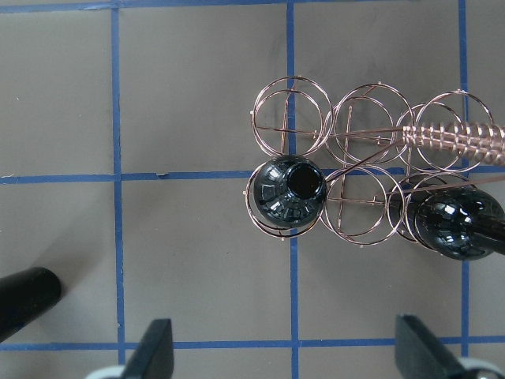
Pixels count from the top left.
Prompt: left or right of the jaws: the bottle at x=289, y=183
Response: Right

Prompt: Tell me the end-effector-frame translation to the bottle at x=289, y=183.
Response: Right: 0.012 m; up: 0.054 m; forward: 0.097 m

